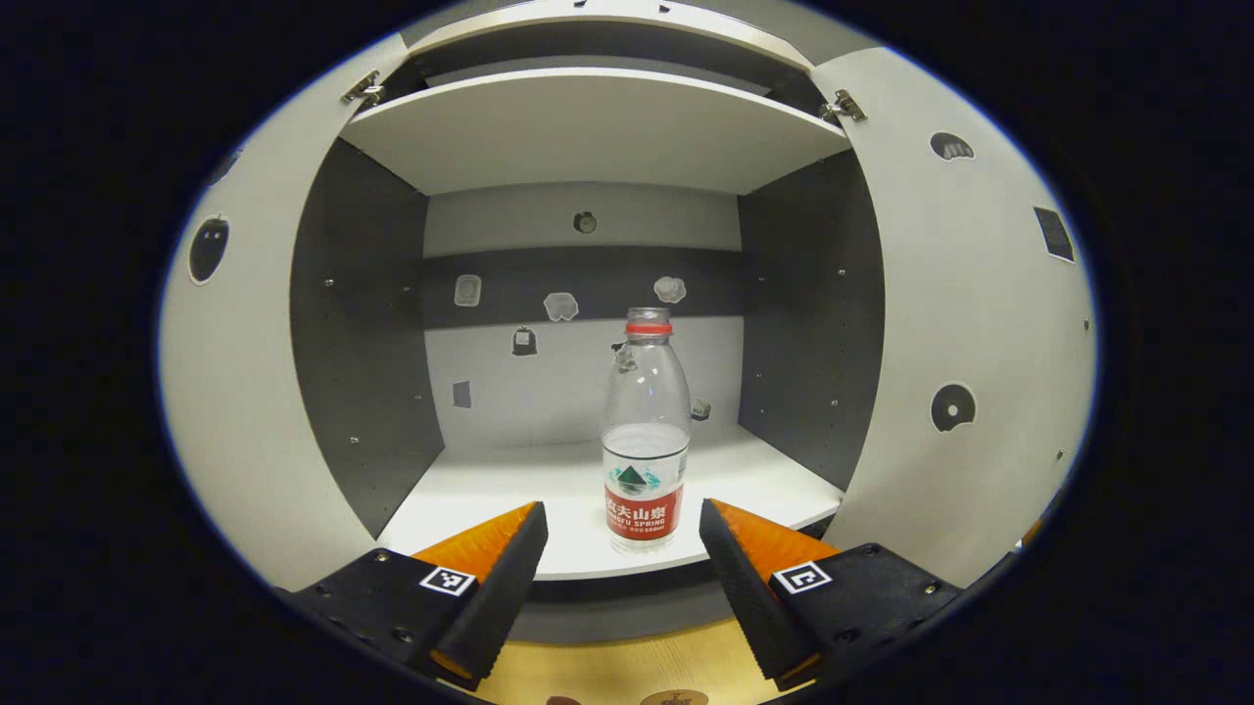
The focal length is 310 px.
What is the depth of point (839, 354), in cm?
29.5
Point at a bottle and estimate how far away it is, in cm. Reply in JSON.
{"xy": [647, 419], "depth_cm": 19.2}
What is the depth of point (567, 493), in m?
0.33
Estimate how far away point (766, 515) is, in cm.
26.3
